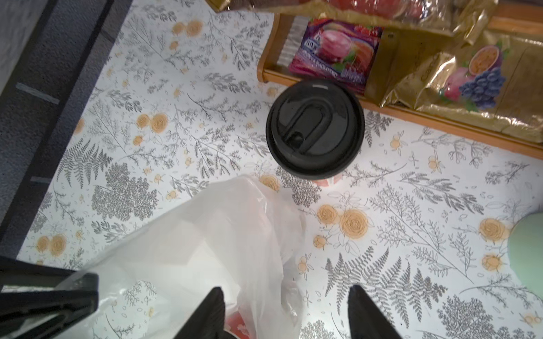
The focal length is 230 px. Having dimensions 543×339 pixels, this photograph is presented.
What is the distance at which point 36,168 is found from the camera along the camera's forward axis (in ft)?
1.771

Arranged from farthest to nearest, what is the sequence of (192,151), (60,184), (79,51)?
(79,51)
(60,184)
(192,151)

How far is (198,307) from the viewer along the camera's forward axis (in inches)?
3.22

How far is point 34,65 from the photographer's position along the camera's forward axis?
49.0 cm

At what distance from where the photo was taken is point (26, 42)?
470 mm

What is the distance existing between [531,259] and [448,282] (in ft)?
0.292

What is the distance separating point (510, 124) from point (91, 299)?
435 mm

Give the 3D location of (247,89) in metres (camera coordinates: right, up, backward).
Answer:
(-0.042, 0.139, -0.430)

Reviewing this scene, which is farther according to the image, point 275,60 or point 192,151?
point 192,151

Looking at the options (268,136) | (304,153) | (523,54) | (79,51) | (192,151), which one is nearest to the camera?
(304,153)

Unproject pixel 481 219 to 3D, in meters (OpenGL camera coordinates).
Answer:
(0.282, -0.063, -0.293)

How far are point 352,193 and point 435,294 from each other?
160mm

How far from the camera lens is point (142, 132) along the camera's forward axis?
0.479 meters

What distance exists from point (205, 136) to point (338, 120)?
305 mm

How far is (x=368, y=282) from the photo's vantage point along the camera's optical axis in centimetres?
31.8

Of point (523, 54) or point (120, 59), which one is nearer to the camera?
point (523, 54)

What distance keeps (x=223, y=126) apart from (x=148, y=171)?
171mm

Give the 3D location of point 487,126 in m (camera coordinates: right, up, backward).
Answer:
(0.274, 0.051, -0.276)

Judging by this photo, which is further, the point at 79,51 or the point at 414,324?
the point at 79,51

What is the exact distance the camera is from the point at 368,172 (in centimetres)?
34.5

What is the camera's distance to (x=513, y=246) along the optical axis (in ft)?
0.895

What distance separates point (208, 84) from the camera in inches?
17.96

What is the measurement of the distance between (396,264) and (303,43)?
0.347 metres
